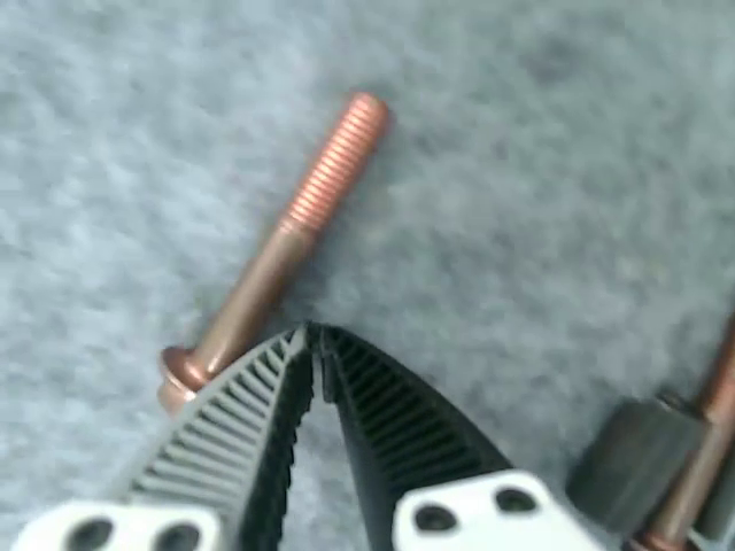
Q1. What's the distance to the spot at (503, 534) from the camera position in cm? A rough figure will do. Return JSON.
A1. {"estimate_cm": 7}

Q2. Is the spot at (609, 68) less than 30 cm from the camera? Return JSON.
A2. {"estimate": true}

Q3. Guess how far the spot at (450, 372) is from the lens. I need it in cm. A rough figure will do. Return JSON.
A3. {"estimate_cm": 13}

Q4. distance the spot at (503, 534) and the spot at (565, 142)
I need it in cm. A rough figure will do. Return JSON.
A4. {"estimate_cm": 8}

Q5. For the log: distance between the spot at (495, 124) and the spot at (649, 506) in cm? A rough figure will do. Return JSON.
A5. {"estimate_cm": 9}

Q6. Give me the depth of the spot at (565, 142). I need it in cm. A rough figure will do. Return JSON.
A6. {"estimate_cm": 11}

